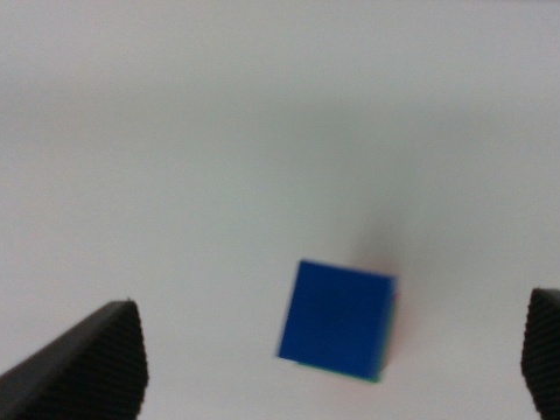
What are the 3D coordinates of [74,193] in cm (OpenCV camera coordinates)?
(-17.4, -1.4, 45.8)

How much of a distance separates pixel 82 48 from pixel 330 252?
0.989 ft

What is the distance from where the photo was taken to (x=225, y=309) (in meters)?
0.408

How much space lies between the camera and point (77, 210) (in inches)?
17.83

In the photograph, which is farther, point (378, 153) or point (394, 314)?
point (378, 153)

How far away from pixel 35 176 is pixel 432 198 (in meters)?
0.335

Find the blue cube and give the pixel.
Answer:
(336, 317)

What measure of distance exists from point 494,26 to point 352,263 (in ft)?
0.780

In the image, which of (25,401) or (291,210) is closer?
(25,401)

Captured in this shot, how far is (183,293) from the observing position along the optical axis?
41.7 cm

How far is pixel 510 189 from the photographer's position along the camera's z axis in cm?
39.7

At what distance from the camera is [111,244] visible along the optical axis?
1.442ft

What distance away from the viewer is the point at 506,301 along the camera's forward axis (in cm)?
37.4

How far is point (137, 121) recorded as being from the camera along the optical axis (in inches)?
18.43

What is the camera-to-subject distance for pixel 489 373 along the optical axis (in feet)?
1.194

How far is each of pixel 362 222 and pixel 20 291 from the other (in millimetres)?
282

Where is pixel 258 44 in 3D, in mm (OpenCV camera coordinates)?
(-19, -148, 476)

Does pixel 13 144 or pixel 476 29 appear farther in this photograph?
pixel 13 144
